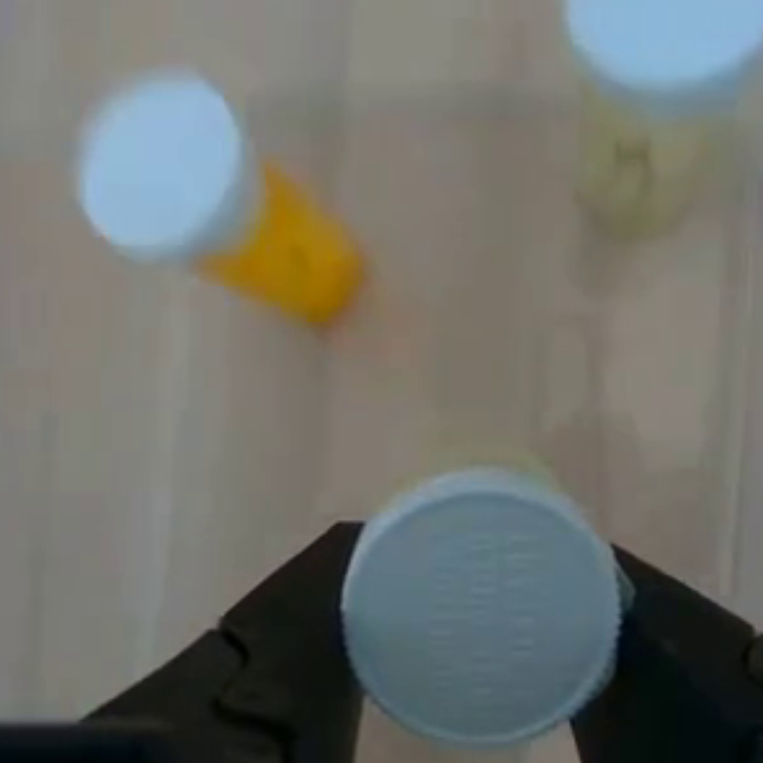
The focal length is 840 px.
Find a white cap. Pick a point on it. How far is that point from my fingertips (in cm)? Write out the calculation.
Where the fingertips would meet: pixel (472, 573), depth ≈ 11.0 cm
White cap: pixel (480, 609), depth ≈ 7.8 cm
Forward = object depth - fingertip depth = 7.8 - 11.0 = -3.2 cm
Right of the fingertips ≈ -0.2 cm
Down from the fingertips ≈ -0.2 cm
Total distance = √(forward² + right² + down²) = √((-3.2)² + (-0.2)² + (-0.2)²) = 3.2 cm
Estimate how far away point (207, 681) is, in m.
0.066
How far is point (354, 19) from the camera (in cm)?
20.2
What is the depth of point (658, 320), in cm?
17.8
